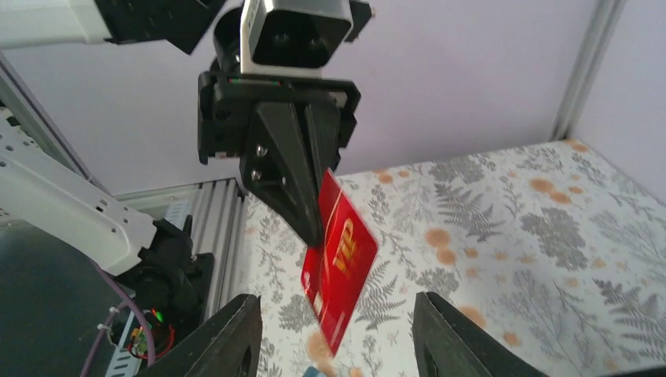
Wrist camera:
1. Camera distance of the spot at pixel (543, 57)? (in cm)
63.0 centimeters.
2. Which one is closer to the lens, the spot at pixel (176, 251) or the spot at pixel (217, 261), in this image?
The spot at pixel (176, 251).
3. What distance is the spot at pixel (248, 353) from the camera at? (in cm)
8.6 centimeters.
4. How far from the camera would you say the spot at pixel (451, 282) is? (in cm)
48.9 centimeters.
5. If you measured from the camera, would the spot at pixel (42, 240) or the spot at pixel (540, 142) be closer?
The spot at pixel (42, 240).
